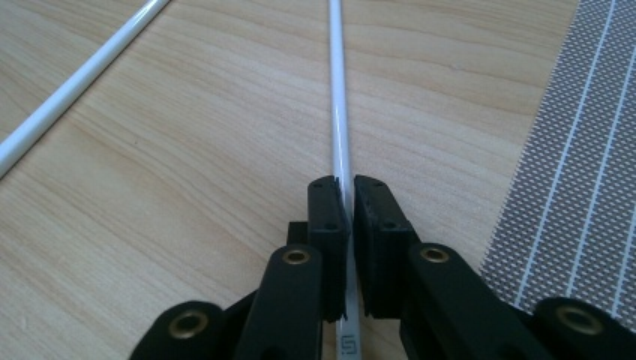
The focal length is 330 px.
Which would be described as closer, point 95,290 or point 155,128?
point 95,290

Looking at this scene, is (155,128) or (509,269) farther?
(155,128)

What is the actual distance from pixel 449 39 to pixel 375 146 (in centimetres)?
6.2

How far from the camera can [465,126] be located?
125 mm

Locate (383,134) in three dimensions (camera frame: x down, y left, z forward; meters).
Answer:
(-0.017, -0.025, 0.125)

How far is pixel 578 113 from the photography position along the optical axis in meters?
0.123

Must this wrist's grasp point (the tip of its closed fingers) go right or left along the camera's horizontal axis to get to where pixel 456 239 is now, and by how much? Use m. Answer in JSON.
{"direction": "right", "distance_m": 0.038}

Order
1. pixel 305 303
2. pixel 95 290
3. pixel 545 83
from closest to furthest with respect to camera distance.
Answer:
pixel 305 303
pixel 95 290
pixel 545 83

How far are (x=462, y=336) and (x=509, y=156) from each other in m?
0.091

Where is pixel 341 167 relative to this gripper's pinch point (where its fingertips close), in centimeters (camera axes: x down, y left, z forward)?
(-1.1, 0.1, 0.1)

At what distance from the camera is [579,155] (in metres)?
0.117

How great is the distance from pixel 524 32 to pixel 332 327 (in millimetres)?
145

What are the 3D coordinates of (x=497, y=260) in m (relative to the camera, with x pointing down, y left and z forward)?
(0.026, -0.059, 0.106)

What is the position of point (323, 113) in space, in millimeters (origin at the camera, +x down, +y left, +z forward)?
(-27, -2, 130)

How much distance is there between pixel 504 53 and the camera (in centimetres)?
13.6

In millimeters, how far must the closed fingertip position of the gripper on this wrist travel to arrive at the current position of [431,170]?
35

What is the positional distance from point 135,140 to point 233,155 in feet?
0.136

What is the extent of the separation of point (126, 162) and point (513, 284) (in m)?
0.145

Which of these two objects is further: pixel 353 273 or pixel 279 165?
pixel 279 165

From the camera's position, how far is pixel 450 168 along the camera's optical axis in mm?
119

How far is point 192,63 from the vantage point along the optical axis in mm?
143

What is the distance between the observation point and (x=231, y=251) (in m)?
0.112

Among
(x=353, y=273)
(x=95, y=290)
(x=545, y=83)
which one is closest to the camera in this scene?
(x=353, y=273)

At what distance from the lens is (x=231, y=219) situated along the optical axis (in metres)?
0.116

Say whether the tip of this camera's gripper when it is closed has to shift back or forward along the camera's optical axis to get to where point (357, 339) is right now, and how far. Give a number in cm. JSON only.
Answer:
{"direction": "back", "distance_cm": 3.1}

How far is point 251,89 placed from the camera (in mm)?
137

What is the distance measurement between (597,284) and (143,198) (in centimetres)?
15.6
